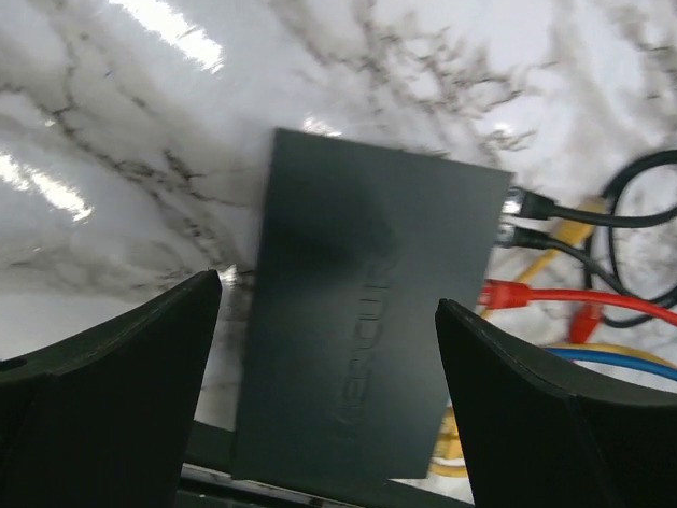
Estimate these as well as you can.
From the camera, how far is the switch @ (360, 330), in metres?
0.181
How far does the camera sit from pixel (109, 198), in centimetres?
15.9
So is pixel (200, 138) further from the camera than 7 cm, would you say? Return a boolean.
True
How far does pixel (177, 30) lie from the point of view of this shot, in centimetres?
15.1
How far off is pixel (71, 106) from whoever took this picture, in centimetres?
14.6
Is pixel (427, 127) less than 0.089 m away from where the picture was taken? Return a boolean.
False
